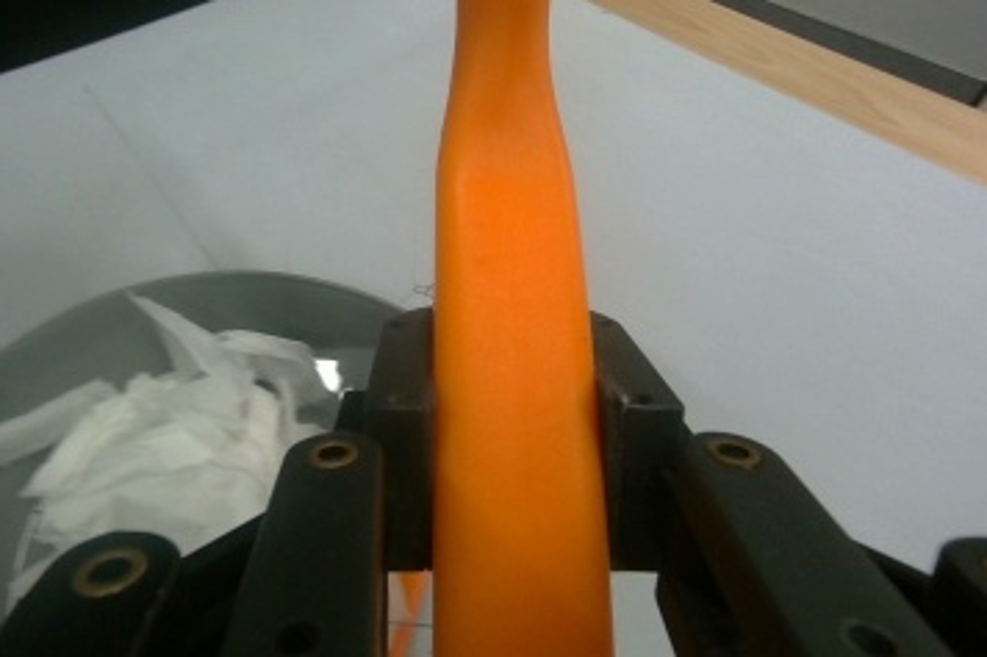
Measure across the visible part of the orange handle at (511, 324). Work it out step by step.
Real size ≈ 2.2 cm
Endpoints: (436, 324), (589, 324)
Size in the image = 589 - 436 = 153 px
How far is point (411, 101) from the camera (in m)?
0.335
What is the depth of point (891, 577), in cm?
6.2
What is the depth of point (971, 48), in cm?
132.3
